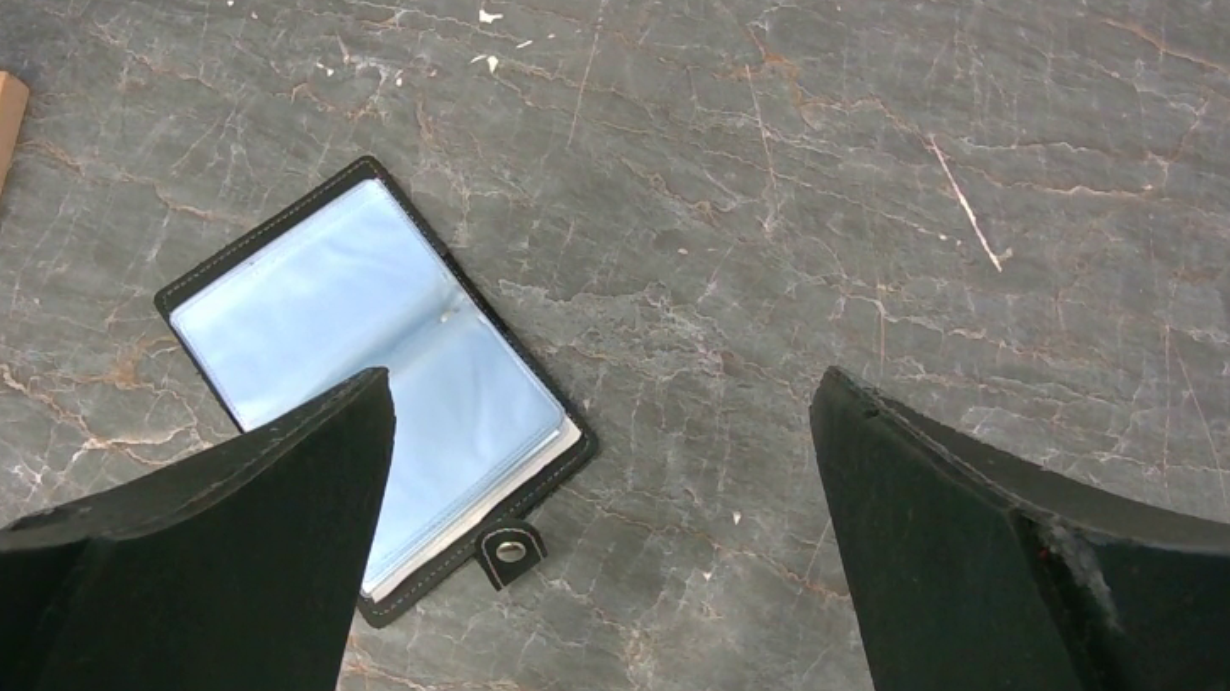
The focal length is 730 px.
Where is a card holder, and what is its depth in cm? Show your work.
Pixel: (336, 295)
Endpoints: (272, 219), (513, 576)
Apparent size = √((513 − 272)² + (576 − 219)²) = 431 px
Actual size ≈ 17.2 cm
Distance = focal length × actual size / apparent size = 730 × 17.2 / 431 = 29.1 cm
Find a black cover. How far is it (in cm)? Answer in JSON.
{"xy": [366, 170], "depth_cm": 30.7}
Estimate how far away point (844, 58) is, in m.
0.342
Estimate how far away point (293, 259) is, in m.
0.292
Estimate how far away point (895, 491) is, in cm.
10.5
